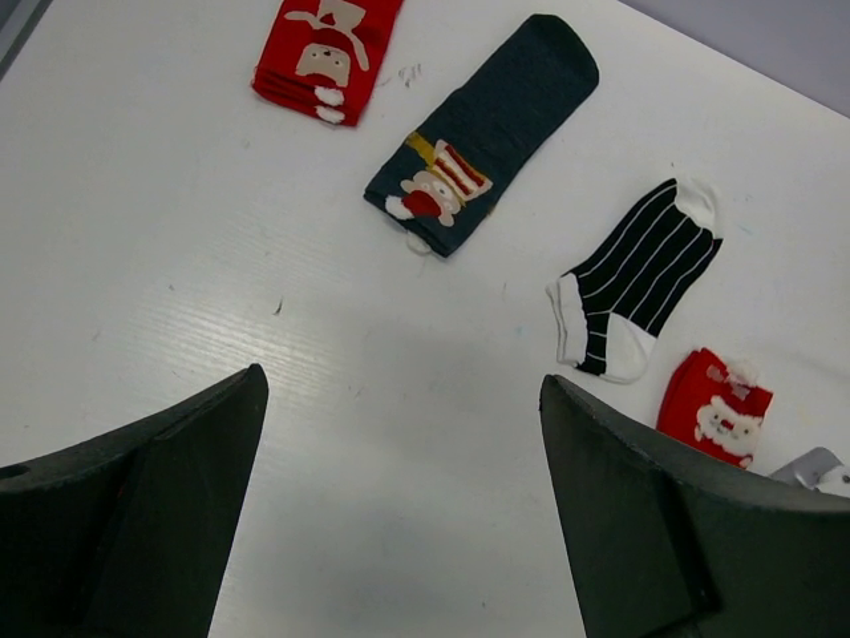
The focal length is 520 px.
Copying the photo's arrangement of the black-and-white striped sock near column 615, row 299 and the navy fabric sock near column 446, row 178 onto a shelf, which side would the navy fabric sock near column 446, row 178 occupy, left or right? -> left
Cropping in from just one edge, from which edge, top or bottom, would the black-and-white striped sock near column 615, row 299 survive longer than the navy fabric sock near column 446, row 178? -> top
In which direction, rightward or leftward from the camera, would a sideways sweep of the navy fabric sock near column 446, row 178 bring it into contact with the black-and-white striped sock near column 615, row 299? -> rightward
